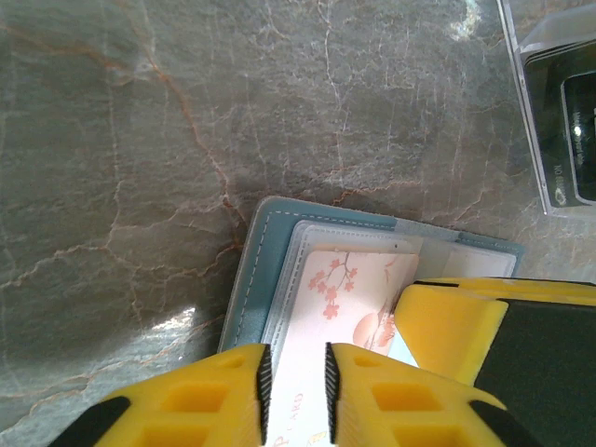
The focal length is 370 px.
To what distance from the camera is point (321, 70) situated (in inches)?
4.02

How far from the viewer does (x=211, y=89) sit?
8.9 cm

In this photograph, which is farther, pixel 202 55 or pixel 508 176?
pixel 508 176

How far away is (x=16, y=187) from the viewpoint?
7.5 cm

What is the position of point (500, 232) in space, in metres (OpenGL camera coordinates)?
(0.101, -0.004, -0.177)

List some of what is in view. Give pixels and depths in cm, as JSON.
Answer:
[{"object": "pale credit card", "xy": [354, 279], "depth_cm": 11.5}]

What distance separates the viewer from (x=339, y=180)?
11.7 cm

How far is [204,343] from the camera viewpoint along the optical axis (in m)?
0.110

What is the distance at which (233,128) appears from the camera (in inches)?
3.71

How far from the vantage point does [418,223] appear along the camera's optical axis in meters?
0.139

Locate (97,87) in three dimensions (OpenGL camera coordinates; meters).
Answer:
(-0.041, 0.029, -0.077)

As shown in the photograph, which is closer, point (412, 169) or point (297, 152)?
point (297, 152)

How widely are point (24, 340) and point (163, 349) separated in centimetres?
3.3

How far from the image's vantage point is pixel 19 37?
0.224ft

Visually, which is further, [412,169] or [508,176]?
[508,176]

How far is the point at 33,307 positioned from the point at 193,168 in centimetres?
4.9

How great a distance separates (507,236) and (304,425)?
0.437 feet

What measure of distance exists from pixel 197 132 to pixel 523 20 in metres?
0.131
